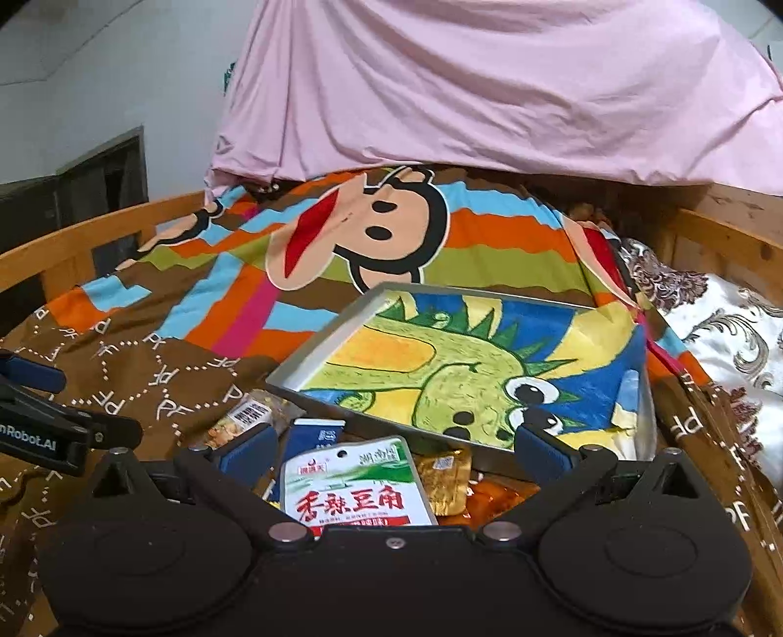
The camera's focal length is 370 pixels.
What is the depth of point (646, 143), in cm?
49.4
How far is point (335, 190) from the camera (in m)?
0.634
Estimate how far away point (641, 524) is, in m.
0.049
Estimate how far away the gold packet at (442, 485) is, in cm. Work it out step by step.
Real span ~ 3.1 cm
Endpoints: (424, 490), (469, 478)
Span in the image = sqrt((469 - 424)**2 + (490 - 478)**2) = 47 px
Depth = focal length * real span / span in the image = 370 * 3.1 / 47 = 24.4 cm
